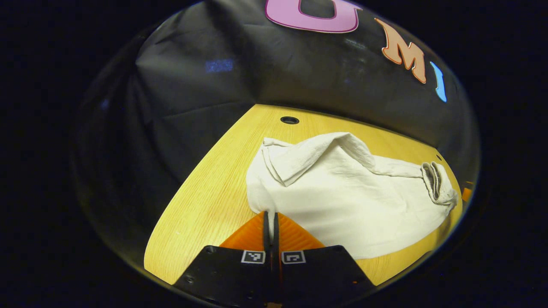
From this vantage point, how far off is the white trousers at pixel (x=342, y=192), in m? 0.174 m
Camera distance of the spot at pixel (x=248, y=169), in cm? 20.8 cm
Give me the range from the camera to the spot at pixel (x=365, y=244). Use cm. 10.6 cm
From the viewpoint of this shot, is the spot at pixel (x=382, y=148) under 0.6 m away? yes
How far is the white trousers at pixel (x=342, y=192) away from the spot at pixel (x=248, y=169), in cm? 14.7 cm
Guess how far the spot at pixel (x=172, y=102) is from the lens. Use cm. 32.4 cm
